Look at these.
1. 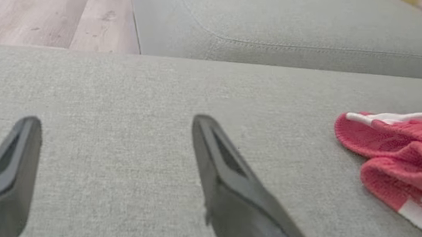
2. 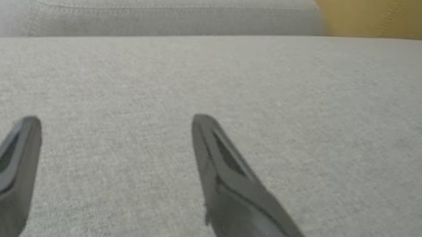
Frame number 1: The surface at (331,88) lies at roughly 15.8 inches from the camera.
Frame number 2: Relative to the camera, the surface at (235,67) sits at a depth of 12.1 inches.
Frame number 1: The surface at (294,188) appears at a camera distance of 9.9 inches.
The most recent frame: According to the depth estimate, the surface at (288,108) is 10.4 inches from the camera.
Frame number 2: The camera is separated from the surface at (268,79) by 11.8 inches.
